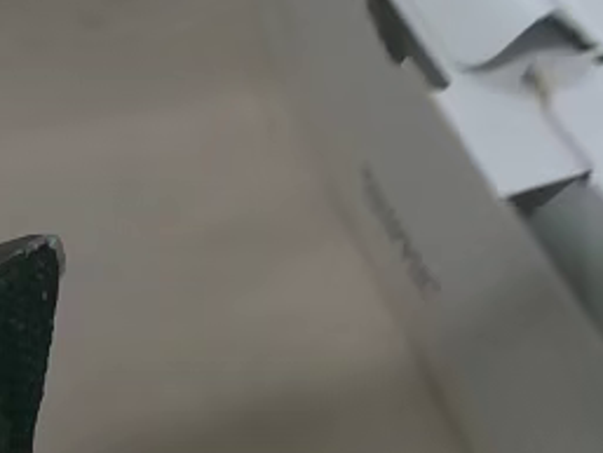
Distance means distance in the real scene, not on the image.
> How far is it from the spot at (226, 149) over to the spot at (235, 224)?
0.9 in
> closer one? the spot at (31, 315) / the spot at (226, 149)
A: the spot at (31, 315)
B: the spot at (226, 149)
A
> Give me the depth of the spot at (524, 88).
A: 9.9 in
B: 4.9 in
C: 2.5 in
B
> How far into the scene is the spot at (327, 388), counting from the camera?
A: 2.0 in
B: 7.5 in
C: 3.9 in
B
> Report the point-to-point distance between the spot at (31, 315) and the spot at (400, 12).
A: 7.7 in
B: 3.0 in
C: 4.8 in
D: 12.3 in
B
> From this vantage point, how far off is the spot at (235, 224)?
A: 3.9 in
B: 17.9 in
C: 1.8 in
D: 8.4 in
D
